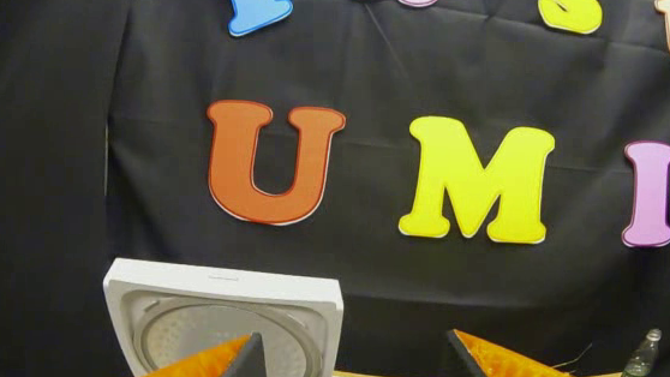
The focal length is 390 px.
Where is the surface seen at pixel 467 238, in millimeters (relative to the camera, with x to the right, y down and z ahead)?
(287, 126, 792)

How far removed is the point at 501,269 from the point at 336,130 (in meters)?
0.505

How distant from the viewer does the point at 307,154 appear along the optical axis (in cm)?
80.9

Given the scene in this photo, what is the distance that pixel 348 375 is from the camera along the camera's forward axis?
702 mm

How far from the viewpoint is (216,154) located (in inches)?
32.42

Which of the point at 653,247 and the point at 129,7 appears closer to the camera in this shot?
the point at 653,247

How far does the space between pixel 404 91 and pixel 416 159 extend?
16.6cm

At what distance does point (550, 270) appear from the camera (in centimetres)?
75.6

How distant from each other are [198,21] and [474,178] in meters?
0.771

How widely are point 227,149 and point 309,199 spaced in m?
0.222

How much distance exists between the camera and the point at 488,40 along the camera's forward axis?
0.747 m

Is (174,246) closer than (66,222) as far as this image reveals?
No

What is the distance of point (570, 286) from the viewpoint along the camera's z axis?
74.2 centimetres

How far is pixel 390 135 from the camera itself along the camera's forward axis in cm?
79.4

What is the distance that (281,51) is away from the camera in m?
0.804

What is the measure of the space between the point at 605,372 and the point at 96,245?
4.211 feet

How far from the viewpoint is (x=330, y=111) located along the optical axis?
31.53 inches

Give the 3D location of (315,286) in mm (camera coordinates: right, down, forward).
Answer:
(-19, 101, 337)

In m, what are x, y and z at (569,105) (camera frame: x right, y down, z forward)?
(0.530, -0.213, 0.733)

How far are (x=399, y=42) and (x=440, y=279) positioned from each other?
0.597 metres
